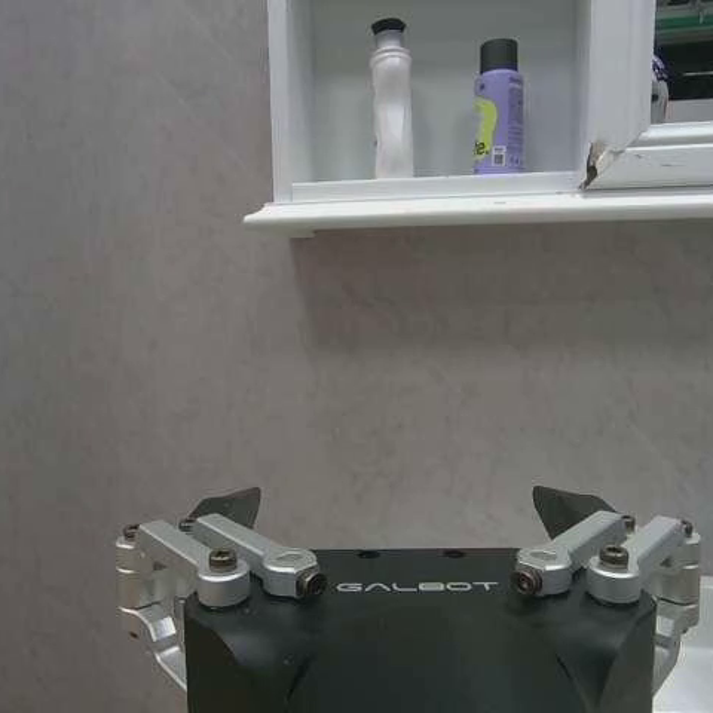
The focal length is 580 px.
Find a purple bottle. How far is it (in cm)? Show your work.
Pixel: (499, 88)
Endpoints: (499, 39), (499, 173)
Span in pixels = 173 − 39 = 134 px
Real span ≈ 11.5 cm
Depth = focal length × real span ÷ span in pixels = 580 × 11.5 ÷ 134 = 49.8 cm
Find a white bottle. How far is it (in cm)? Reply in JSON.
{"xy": [389, 63], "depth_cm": 52.3}
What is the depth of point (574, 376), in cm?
59.8
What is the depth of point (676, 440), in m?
0.589
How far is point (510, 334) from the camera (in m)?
0.603
